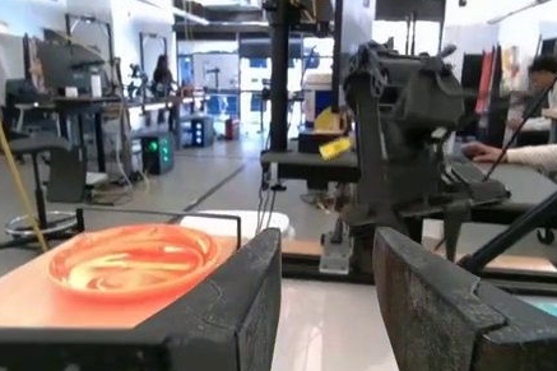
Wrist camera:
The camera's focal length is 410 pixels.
**Question:** can u tell if the orange plate seen at (130, 261) is left or right of gripper
**Answer:** Left

**Question:** Using the camera on the wrist, should the hand be nudged up or down to point right at the orange plate seen at (130, 261)?
**Answer:** Down

**Question:** How far ahead, along the approach direction, is the orange plate seen at (130, 261) from the gripper fingers (centimeters)? No need to be exact. Write numbers in words.
**Answer:** Twenty-six centimetres

